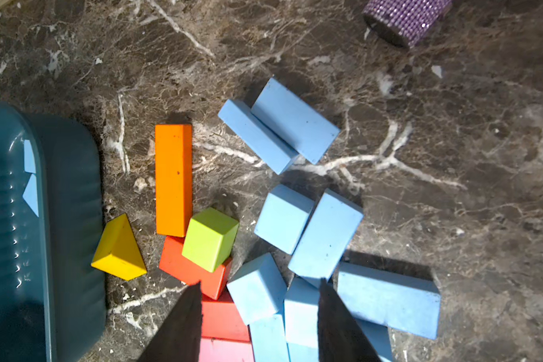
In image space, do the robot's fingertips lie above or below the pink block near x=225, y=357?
above
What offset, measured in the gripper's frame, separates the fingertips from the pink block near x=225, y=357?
27 mm left, 155 mm down and 59 mm forward
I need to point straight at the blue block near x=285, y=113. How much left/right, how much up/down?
19 mm right and 20 mm up
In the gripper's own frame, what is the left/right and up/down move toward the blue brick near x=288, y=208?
20 mm right and 28 mm down
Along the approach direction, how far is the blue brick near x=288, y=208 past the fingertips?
79 mm
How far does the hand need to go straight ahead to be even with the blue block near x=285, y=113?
116 mm
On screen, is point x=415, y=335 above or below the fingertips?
below
